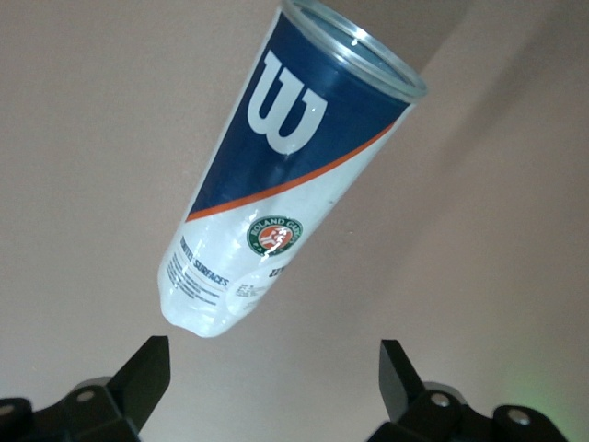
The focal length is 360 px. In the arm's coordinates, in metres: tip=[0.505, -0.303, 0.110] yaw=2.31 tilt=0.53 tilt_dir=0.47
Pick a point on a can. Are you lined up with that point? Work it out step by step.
Can: pixel (328, 94)
Going straight down, the gripper lands at: (306, 218)
Error right in the picture ≈ 0.018 m
Error up in the picture ≈ 0.108 m
Picture right, in the arm's axes = (cos(yaw), sin(yaw)) = (cos(2.31), sin(2.31)) = (-0.674, 0.739)
Picture up, in the arm's axes = (-sin(yaw), cos(yaw)) = (-0.739, -0.674)
Move = error right × picture right + error up × picture up = 0.018 × (-0.674, 0.739) + 0.108 × (-0.739, -0.674) = (-0.092, -0.059) m
Target = tip + move = (0.505, -0.303) + (-0.092, -0.059) = (0.413, -0.362) m
Distance to move = √((-0.092)² + (-0.059)²) = 0.109 m
Lined up (within 0.02 m)? 0.109 ≥ 0.02, so no
